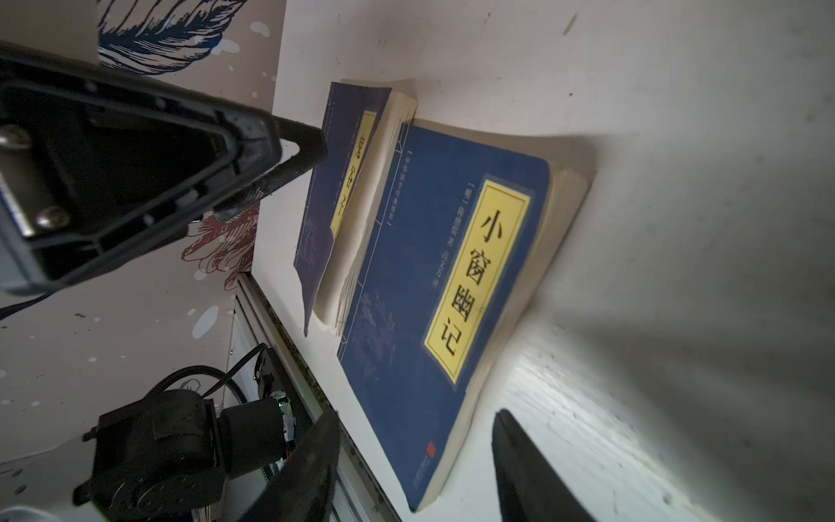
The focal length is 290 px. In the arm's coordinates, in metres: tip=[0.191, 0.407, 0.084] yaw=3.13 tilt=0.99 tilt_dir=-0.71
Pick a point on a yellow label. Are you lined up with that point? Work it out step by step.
Yellow label: at (494, 227)
Spot straight below the gripper: (525, 378)
Gap right in the image ≈ -0.001 m
Gap up in the image ≈ 0.067 m
Image right, in the arm's axes = (cos(yaw), sin(yaw)) = (cos(3.13), sin(3.13)) = (-1.000, 0.012)
Image up, in the arm's axes = (-sin(yaw), cos(yaw)) = (-0.012, -1.000)
Move = gap right · image right + gap up · image up = -0.001 · (-1.000, 0.012) + 0.067 · (-0.012, -1.000) = (0.000, -0.067) m
Goal = tip + move = (0.191, 0.407) + (0.000, -0.067) = (0.191, 0.340) m
Distance to move = √(0.000² + (-0.067)²) = 0.067 m
Lined up (within 0.02 m)? 0.067 ≥ 0.02, so no
